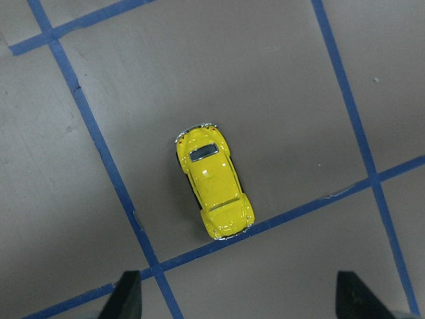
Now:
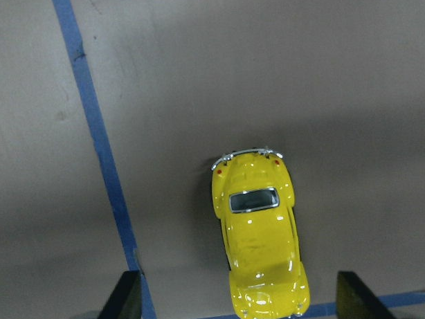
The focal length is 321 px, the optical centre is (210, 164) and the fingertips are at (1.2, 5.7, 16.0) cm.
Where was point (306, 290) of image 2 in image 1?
[250, 210]
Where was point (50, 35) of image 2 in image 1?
[56, 78]
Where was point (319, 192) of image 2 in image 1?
[244, 146]
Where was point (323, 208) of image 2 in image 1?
[249, 156]
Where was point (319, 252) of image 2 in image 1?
[254, 185]
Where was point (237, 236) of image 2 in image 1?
[197, 174]
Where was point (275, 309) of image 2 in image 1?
[233, 224]
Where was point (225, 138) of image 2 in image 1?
[179, 122]
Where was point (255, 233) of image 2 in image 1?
[208, 170]
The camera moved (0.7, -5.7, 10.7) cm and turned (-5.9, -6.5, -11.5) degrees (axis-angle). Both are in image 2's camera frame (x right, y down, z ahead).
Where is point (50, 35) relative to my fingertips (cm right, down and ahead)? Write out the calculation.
In image 1: (56, 78)
Lens distortion: small
Without the rotation = (56, 78) rotated by (5.9, 6.5, 11.5) degrees = (117, 21)
Disparity in x = 117 − 50 = 67 px
Pixels from centre = 117 − 210 = -93 px
Depth = (focal length × move right − pixels from centre × move ahead) ÷ disparity = (321 × 0.7 − (-93) × 10.7) ÷ 67 = (224.7 − (-995.1)) ÷ 67 = 1219.8 ÷ 67 = 18.2 cm
Right of the camera = (x − centre x) × depth ÷ focal length = (50 − 210) × 18.2 ÷ 321 = -9.1 cm
Down from the camera = (y − centre y) × depth ÷ focal length = (35 − 164) × 18.2 ÷ 321 = -7.3 cm
From the fingertips = (right, down, depth) − fingertips = (-9.1, -7.3, 18.2) − (1.2, 5.7, 16.0) = (-10.3, -13.0, 2.2) cm
Would the fingertips close on that exact spot? no
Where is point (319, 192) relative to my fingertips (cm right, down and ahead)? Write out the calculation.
In image 1: (244, 146)
Lens distortion: small
Without the rotation = (244, 146) rotated by (5.9, 6.5, 11.5) degrees = (288, 123)
Disparity in y = 123 − 192 = -69 px
Pixels from centre = 123 − 164 = -41 px
Depth = (focal length × move down − pixels from centre × move ahead) ÷ disparity = (321 × (-5.7) − (-41) × 10.7) ÷ (-69) = (-1829.7 − (-438.7)) ÷ (-69) = -1391 ÷ (-69) = 20.2 cm
Right of the camera = (x − centre x) × depth ÷ focal length = (319 − 210) × 20.2 ÷ 321 = 6.9 cm
Down from the camera = (y − centre y) × depth ÷ focal length = (192 − 164) × 20.2 ÷ 321 = 1.8 cm
From the fingertips = (right, down, depth) − fingertips = (6.9, 1.8, 20.2) − (1.2, 5.7, 16.0) = (5.7, -3.9, 4.2) cm
Would the fingertips close on that exact spot? no
